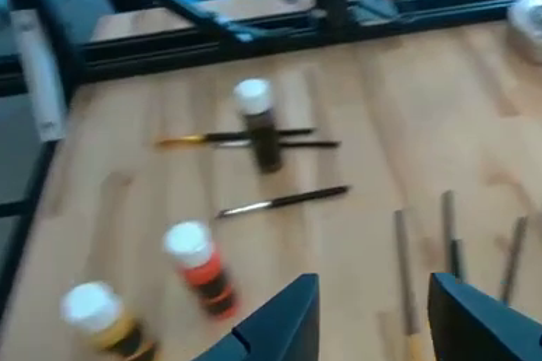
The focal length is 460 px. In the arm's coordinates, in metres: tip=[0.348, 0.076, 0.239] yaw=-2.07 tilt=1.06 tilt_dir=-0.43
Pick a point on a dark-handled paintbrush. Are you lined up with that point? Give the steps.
Dark-handled paintbrush: at (322, 193)
Going straight down, the gripper lands: below the picture
Offset right in the picture ≈ -0.059 m
Offset up in the picture ≈ 0.256 m
Picture right, in the arm's axes = (cos(yaw), sin(yaw)) = (cos(-2.07), sin(-2.07)) = (-0.479, -0.878)
Picture up, in the arm's axes = (-sin(yaw), cos(yaw)) = (0.878, -0.479)
Move = offset right × picture right + offset up × picture up = -0.059 × (-0.479, -0.878) + 0.256 × (0.878, -0.479) = (0.253, -0.071) m
New position = tip + move = (0.348, 0.076) + (0.253, -0.071) = (0.601, 0.005) m
Distance to move = √(0.253² + (-0.071)²) = 0.263 m
Lined up (within 0.02 m)? 0.263 ≥ 0.02, so no
